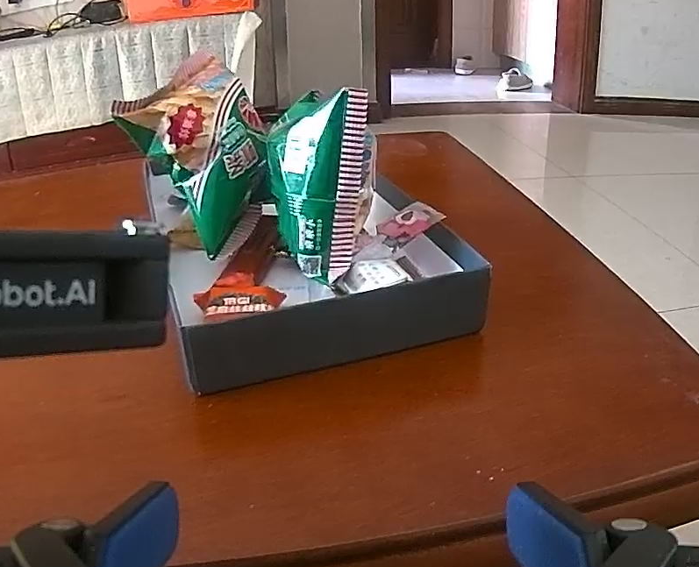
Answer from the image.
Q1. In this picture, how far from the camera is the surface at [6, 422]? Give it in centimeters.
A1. 28.9cm

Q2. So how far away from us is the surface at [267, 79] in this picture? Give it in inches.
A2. 92.9in

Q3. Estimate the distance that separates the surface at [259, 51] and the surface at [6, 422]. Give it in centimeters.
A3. 222.7cm

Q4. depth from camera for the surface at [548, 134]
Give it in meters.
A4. 2.383m

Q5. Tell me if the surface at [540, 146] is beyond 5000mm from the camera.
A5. no

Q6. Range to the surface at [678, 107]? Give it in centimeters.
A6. 277.6cm

